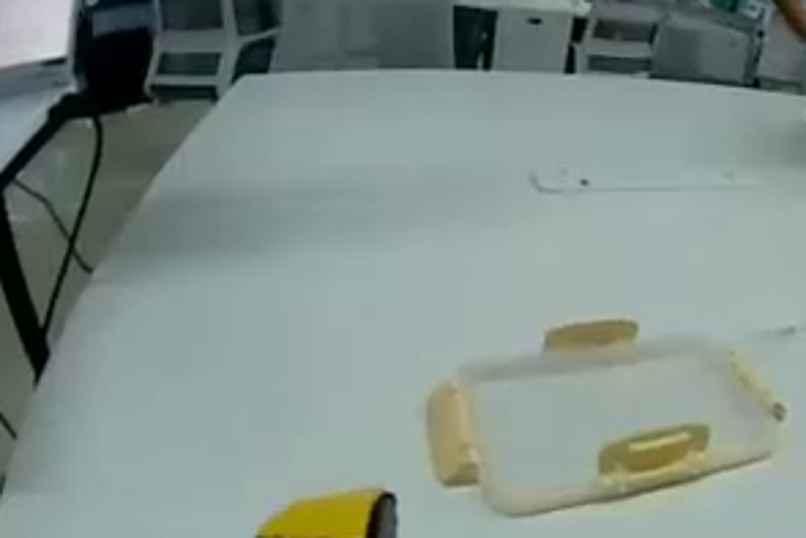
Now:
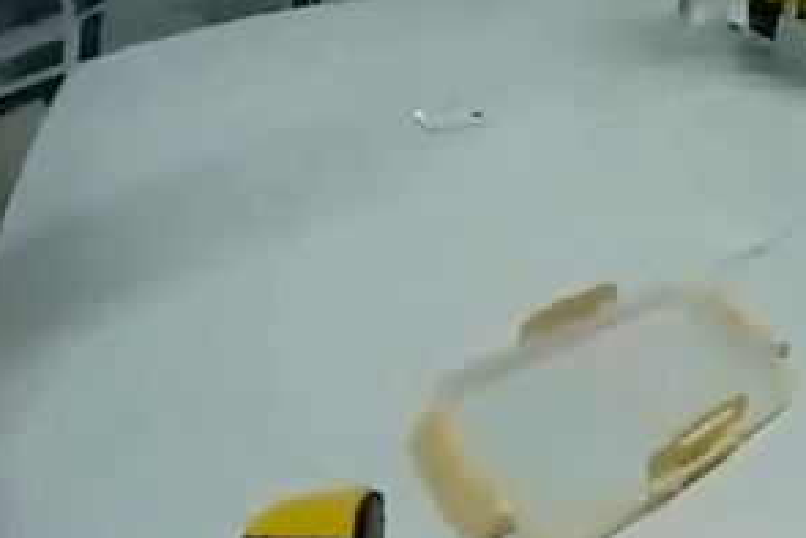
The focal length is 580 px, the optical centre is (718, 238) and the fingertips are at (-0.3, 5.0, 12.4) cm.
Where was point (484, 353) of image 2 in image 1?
[508, 355]
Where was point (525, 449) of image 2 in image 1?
[516, 432]
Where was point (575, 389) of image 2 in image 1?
[576, 399]
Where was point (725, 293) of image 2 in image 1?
[737, 357]
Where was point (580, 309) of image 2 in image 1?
[599, 338]
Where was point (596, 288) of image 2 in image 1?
[615, 322]
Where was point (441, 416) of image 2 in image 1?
[456, 392]
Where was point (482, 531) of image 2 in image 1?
[451, 472]
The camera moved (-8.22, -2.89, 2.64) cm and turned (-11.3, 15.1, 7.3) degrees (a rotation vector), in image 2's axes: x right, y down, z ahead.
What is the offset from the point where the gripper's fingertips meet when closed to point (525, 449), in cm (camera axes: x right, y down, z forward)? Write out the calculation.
Match in image 1: (516, 432)
Lens distortion: significant, but it mostly cancels in the depth
Corrected for the turn = (516, 432) rotated by (11.3, -15.1, -7.3) degrees = (362, 363)
Parallax in x = 362 - 525 = -163 px
Pixels from centre = 362 - 718 = -356 px
Depth = (focal length * move right - pixels from centre * move ahead) / parallax = (580 * (-8.22) - (-356) * 2.64) / (-163) = (-4767.6 - (-939.84)) / (-163) = -3827.76 / (-163) = 23.5 cm
Right of the camera ≈ -8.5 cm
Down from the camera ≈ 9.4 cm
Offset = (right, down, depth) - fingertips = (-8.5, 9.4, 23.5) - (-0.3, 5.0, 12.4) = (-8.2, 4.4, 11.1) cm
Between the fingers? no
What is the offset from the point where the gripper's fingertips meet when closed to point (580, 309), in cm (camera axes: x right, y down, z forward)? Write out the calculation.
Match in image 1: (599, 338)
Lens distortion: small
Corrected for the turn = (599, 338) rotated by (11.3, -15.1, -7.3) degrees = (438, 252)
Parallax in x = 438 - 580 = -142 px
Pixels from centre = 438 - 718 = -280 px
Depth = (focal length * move right - pixels from centre * move ahead) / parallax = (580 * (-8.22) - (-280) * 2.64) / (-142) = (-4767.6 - (-739.2)) / (-142) = -4028.4 / (-142) = 28.4 cm
Right of the camera ≈ -6.9 cm
Down from the camera ≈ 3.6 cm
Offset = (right, down, depth) - fingertips = (-6.9, 3.6, 28.4) - (-0.3, 5.0, 12.4) = (-6.6, -1.4, 16.0) cm
Between the fingers? no
